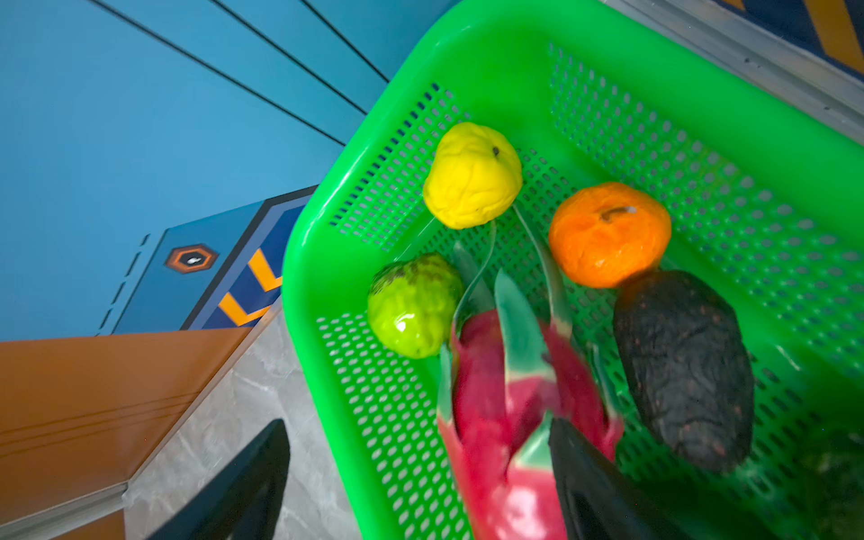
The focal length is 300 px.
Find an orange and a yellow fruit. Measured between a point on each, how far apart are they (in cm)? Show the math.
Orange: at (610, 231), depth ≈ 17.0 cm
Yellow fruit: at (472, 186), depth ≈ 20.2 cm
Offset across the image ≈ 7.8 cm
Depth offset = 20.2 − 17.0 = 3.2 cm
Distance = √(offset across the image² + depth offset²) = √(7.8² + 3.2²) = 8.4 cm
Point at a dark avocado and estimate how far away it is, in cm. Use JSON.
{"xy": [688, 370], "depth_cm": 14.1}
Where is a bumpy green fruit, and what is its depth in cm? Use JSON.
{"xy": [415, 291], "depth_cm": 20.6}
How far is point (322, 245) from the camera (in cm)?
25.3
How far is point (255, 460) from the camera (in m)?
0.076
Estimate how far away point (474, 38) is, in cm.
18.5
